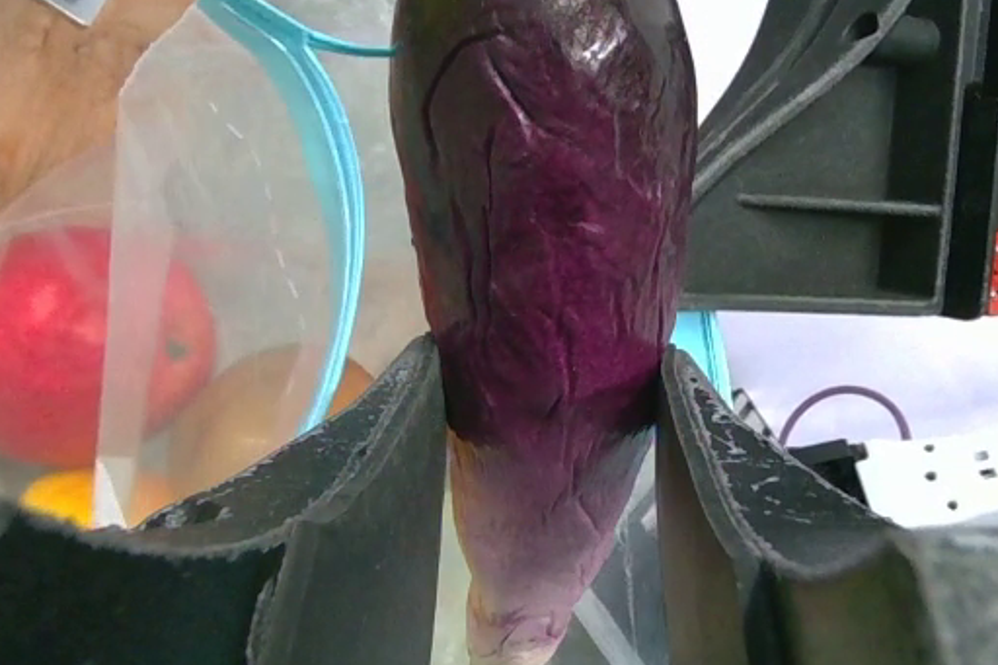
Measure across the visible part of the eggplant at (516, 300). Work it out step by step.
Real size ≈ 4.0 cm
Endpoints: (426, 312), (679, 280)
Size in the image = √((679 − 426)² + (312 − 280)²) = 255 px
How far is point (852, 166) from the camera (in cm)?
19.1
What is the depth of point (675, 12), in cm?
11.7
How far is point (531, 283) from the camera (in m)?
0.120
